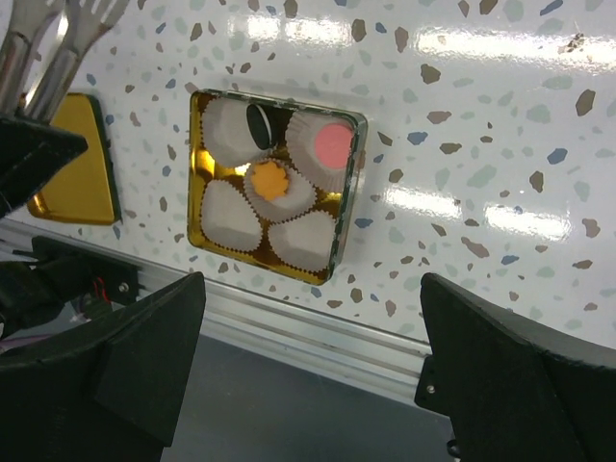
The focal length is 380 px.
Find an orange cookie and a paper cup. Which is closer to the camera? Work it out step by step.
Orange cookie: pixel (270, 182), depth: about 40.7 cm
Paper cup: pixel (229, 223), depth: about 45.2 cm
Compare the depths: 40.7 < 45.2
Closer to the camera: orange cookie
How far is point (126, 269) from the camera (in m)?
0.539
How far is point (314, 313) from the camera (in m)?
0.467
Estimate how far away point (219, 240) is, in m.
0.442
